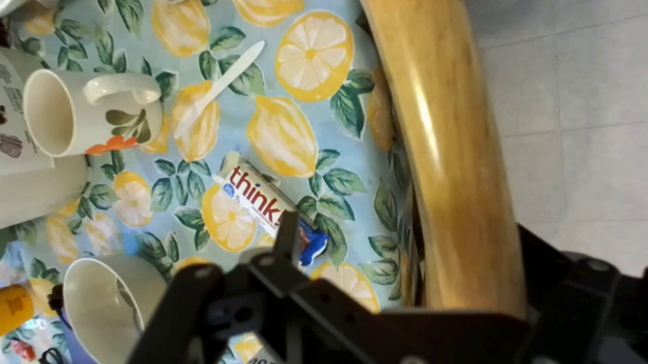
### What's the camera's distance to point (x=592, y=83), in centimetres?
Depth: 88.7 centimetres.

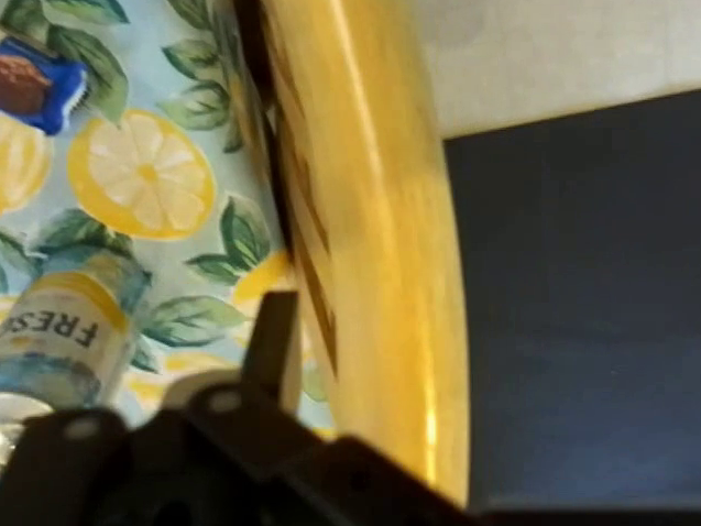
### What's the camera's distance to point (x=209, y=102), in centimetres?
Depth: 41.5 centimetres.

